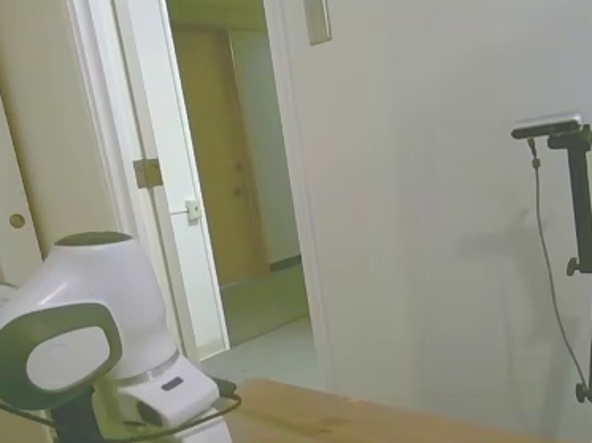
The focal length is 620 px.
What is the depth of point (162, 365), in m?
0.603
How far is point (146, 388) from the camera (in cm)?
59.1
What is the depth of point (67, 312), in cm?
52.0
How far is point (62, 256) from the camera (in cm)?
54.5
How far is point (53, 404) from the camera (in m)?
0.528
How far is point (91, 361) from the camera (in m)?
0.532
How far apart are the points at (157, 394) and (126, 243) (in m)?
0.143
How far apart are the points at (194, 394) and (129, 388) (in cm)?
6.2
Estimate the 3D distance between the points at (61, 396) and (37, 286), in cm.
9.5
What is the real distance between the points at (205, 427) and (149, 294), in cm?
13.6
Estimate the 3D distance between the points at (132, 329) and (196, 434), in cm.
11.4
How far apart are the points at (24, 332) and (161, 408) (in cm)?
13.6
